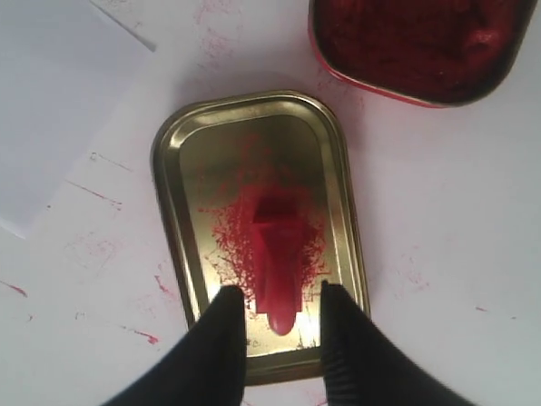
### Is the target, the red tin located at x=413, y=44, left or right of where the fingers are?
Right

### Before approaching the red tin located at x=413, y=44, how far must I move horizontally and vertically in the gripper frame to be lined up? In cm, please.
5.5 centimeters to the right, 6.6 centimeters up

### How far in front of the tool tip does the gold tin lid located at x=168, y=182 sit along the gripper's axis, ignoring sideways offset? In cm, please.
About 8.9 centimeters

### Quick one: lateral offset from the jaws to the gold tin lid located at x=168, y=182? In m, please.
0.050 meters to the left

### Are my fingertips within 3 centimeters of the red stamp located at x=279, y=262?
No

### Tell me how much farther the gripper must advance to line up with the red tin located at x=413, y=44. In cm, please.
About 9.3 centimeters

